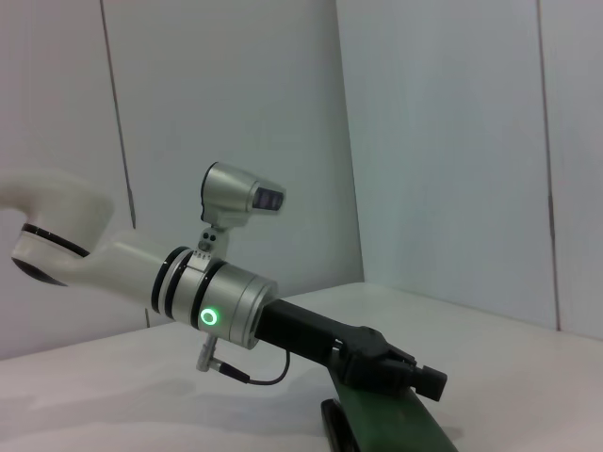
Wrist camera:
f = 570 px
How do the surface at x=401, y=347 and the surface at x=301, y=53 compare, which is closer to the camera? surface at x=401, y=347
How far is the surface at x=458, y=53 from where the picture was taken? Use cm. 71
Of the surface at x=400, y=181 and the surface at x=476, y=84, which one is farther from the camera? surface at x=400, y=181
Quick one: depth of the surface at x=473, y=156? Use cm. 72
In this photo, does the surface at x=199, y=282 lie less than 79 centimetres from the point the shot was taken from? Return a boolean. True
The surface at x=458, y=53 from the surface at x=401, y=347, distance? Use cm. 37
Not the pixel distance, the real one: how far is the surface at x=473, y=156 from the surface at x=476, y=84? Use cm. 9
